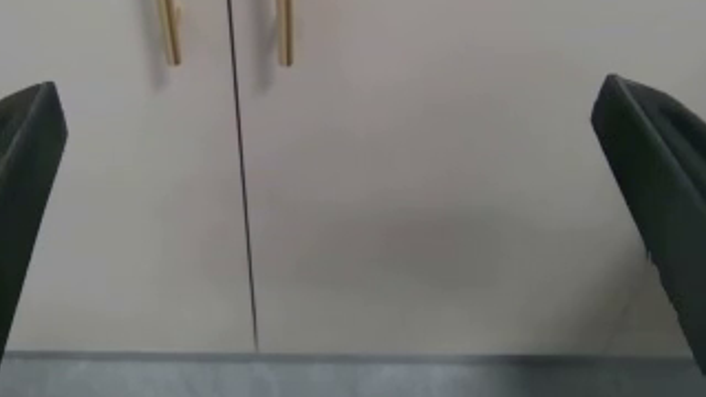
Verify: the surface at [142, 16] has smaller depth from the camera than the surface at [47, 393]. Yep.
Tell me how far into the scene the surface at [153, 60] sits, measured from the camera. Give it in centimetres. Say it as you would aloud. Fifty centimetres.
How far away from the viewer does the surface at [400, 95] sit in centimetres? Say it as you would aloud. Fifty-four centimetres.
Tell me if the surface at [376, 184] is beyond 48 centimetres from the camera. Yep.
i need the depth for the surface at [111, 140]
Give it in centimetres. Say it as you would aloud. Fifty-six centimetres.
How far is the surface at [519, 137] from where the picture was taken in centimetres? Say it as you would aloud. Fifty-nine centimetres.
